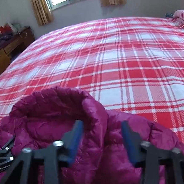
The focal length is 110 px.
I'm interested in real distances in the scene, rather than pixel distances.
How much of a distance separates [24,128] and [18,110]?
1.48 inches

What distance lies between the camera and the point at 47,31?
63.72 inches

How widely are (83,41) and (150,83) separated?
1.243 feet

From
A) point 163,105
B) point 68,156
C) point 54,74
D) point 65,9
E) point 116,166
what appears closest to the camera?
point 68,156

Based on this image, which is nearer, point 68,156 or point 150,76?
point 68,156

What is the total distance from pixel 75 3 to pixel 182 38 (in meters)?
1.570

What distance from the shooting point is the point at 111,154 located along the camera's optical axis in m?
0.111

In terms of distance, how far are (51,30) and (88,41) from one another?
159.6 cm

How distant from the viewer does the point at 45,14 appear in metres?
1.328

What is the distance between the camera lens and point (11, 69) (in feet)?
1.772

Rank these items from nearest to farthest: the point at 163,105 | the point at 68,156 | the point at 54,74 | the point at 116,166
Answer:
the point at 68,156
the point at 116,166
the point at 163,105
the point at 54,74

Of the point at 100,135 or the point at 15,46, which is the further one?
the point at 15,46

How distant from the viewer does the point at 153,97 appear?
0.178m

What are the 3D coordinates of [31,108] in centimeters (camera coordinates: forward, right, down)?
(17.6, -11.1, 2.8)

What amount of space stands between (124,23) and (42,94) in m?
0.670

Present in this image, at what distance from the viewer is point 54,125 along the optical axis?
168mm

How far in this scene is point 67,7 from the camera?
1285 millimetres

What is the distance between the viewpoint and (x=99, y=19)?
1355 mm

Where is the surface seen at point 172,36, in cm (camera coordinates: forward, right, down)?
(34.2, 35.3, -25.7)

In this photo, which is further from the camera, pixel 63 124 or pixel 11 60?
pixel 11 60

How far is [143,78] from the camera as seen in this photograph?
21.5cm

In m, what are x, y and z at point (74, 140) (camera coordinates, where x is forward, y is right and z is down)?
(0.081, -0.014, 0.038)

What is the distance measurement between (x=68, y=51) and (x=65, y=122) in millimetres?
332
